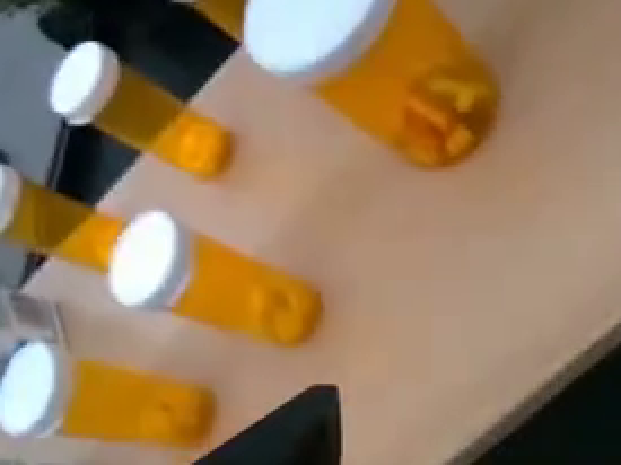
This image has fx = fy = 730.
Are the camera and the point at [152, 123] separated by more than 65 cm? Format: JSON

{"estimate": false}

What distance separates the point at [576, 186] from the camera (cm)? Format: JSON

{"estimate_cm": 19.4}

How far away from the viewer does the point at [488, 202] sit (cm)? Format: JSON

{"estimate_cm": 21.0}

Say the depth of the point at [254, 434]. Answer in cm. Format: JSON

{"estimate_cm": 8.7}

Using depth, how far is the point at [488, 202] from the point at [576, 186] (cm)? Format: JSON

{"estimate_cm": 2.7}

